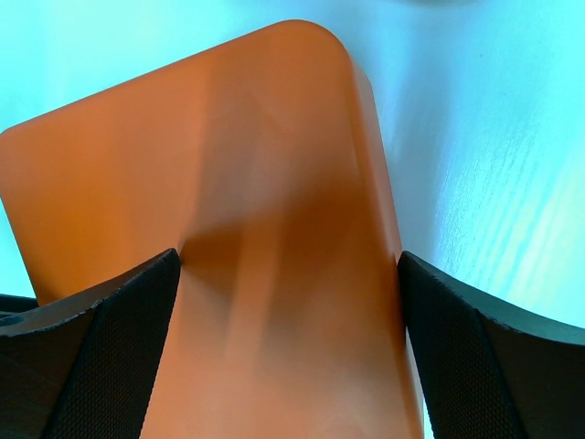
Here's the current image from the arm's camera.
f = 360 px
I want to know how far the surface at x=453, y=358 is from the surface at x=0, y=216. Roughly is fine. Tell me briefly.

The distance is about 32 cm.

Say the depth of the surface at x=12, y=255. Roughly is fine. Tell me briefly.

Depth: 27 cm.

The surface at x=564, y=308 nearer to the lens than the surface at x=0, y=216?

yes

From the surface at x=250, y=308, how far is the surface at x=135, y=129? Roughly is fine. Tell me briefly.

approx 9 cm

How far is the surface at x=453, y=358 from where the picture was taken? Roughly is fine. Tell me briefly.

I'd estimate 10 cm.

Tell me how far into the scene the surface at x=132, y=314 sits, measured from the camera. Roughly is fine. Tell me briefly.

The camera is 11 cm from the surface at x=132, y=314.

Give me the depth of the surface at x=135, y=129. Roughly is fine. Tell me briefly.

Its depth is about 14 cm.

